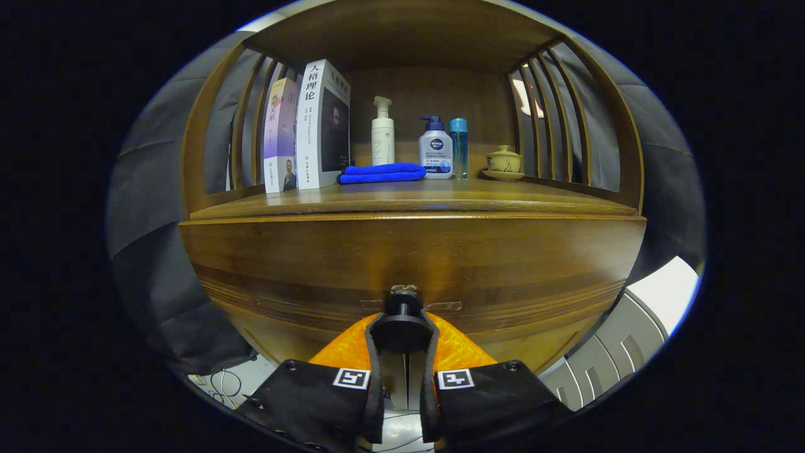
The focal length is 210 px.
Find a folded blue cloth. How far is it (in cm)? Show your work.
Position in the image: (382, 173)
Edges: (340, 175), (426, 170)
Size in the image = sqrt((426 - 340)^2 + (175 - 170)^2) = 86 px
True size ≈ 13.4 cm
Depth = focal length * true size / size in the image = 210 * 13.4 / 86 = 32.7 cm
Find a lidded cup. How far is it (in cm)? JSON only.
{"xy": [504, 160], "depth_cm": 33.6}
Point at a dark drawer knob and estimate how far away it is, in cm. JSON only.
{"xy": [404, 303], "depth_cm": 13.4}
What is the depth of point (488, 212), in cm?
13.1
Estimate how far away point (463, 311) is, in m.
0.148
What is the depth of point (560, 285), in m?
0.139
